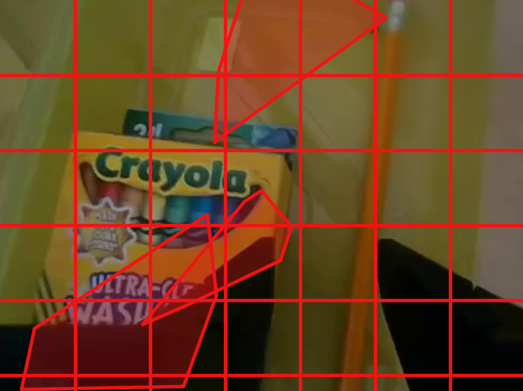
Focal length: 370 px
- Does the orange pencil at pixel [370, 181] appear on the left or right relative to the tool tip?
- Pretty sure it's right.
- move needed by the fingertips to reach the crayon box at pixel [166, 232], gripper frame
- Travel 5.2cm to the left, 0.5cm up and 0.8cm forward.
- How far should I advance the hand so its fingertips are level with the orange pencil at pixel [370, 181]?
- Approximately 3.6cm.
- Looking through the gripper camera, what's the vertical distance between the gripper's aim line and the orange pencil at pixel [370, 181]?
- 1.3cm up.
